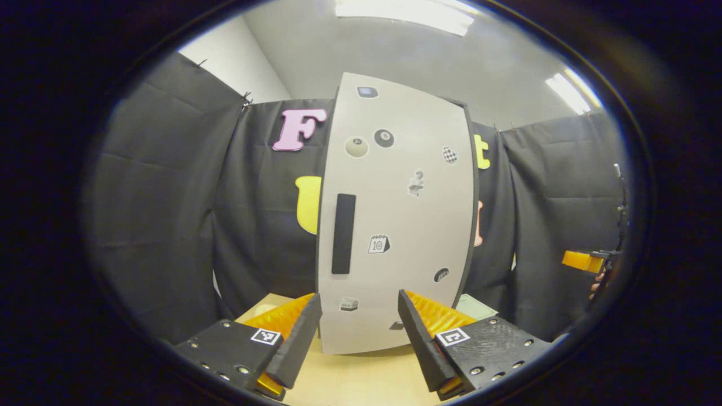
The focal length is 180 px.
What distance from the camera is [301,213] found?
88.6cm

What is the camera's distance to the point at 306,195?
2.954 ft

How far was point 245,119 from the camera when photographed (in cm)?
88.8

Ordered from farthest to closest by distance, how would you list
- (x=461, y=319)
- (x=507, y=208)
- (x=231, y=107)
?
1. (x=231, y=107)
2. (x=507, y=208)
3. (x=461, y=319)

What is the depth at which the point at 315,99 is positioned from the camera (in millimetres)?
1010

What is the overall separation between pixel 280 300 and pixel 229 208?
0.642 m

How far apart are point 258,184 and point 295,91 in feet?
8.412

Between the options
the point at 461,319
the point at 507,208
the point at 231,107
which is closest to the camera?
the point at 461,319

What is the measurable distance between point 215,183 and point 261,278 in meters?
0.670

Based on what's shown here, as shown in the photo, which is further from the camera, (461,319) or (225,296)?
(225,296)

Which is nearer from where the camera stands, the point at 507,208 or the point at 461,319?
the point at 461,319

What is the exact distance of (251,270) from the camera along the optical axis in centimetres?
82.2

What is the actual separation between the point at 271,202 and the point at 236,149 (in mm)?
450

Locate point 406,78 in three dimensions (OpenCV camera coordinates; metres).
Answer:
(0.547, -1.674, 1.538)

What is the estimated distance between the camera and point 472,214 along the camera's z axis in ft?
1.355

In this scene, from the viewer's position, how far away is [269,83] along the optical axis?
1.628 meters

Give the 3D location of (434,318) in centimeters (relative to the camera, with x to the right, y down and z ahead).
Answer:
(5.1, 8.8, 9.3)

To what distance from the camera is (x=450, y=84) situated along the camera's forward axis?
1388mm

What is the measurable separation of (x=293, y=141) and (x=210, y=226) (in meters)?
0.748

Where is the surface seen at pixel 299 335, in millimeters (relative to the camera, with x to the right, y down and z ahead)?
(-38, 93, 82)

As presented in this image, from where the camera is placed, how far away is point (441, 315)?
0.312 ft

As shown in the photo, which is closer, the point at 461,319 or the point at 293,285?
the point at 461,319

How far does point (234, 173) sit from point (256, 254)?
0.539m
